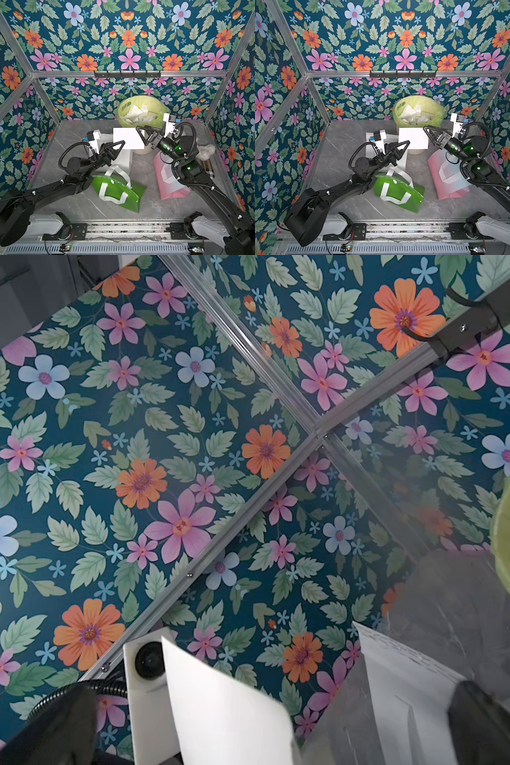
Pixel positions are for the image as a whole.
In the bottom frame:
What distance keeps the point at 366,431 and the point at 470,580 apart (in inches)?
13.92

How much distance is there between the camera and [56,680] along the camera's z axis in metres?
0.673

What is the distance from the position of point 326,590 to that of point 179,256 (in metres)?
0.780

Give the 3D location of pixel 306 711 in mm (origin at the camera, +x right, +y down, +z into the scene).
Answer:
(116, 417, 816)

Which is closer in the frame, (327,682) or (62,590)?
(62,590)

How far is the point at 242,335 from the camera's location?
2.642 feet

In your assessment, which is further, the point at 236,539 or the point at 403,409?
the point at 236,539

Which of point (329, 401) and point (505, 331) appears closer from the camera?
point (505, 331)

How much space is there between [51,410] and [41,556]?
0.266 meters

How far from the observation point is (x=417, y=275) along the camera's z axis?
47.5 cm

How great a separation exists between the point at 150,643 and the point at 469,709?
0.206 m

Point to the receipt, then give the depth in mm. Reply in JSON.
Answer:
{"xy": [232, 727], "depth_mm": 116}

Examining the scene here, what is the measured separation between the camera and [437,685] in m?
0.301

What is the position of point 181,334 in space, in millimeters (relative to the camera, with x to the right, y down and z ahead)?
(-165, -375, 810)

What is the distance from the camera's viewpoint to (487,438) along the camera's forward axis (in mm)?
588

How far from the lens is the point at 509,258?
397 mm

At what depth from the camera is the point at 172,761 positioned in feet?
0.733

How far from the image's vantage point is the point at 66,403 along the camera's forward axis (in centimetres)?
72.4
